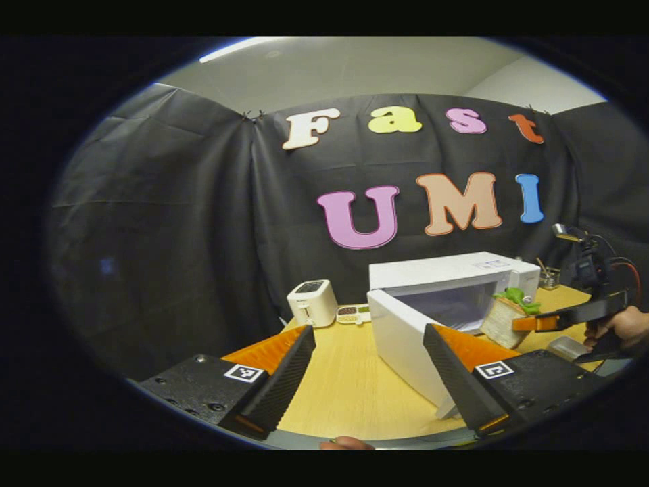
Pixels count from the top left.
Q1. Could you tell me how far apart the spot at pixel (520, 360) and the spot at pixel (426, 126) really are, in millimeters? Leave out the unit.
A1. 891

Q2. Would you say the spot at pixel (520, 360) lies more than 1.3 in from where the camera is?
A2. Yes.

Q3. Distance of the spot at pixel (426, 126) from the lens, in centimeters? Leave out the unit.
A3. 65.7

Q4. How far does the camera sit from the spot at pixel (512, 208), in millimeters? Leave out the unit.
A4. 621

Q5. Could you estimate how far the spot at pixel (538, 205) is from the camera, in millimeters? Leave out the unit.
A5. 579

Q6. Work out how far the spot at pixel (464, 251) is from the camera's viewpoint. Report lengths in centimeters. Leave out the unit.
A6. 69.5

